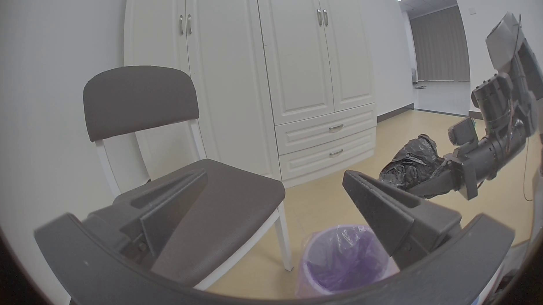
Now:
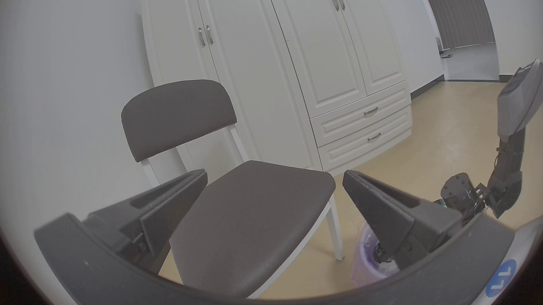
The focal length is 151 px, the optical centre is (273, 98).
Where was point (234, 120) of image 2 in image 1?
[196, 116]
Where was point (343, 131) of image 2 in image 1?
[306, 143]
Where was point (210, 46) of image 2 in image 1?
[188, 36]
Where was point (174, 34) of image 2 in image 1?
[155, 17]
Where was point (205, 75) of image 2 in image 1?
[176, 65]
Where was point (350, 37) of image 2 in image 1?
[327, 53]
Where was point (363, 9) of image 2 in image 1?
[345, 29]
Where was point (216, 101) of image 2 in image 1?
[181, 93]
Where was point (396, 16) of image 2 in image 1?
[377, 42]
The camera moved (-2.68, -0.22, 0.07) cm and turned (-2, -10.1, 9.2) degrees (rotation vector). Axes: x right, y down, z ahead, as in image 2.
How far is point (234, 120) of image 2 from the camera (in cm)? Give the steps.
Same point in image 1: (196, 116)
Lens distortion: too large to triangulate
Depth by eye ≈ 58.4 cm
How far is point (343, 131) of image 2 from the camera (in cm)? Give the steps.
Same point in image 1: (306, 143)
Lens distortion: small
Corrected for the turn = (306, 143) rotated by (2, 10.1, -9.2) degrees = (342, 132)
Shift in x = 342 - 343 = -1 px, too small to triangulate
Depth by eye ≈ 83.9 cm
